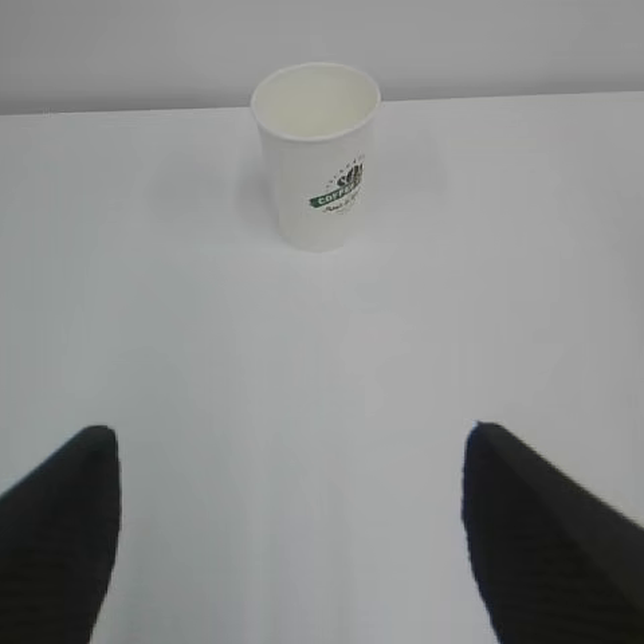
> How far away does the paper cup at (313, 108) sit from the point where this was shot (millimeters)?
The camera is 488 mm from the paper cup at (313, 108).
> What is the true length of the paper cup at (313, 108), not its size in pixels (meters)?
It's 0.130 m long.
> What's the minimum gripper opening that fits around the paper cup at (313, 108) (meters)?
I'd estimate 0.071 m.
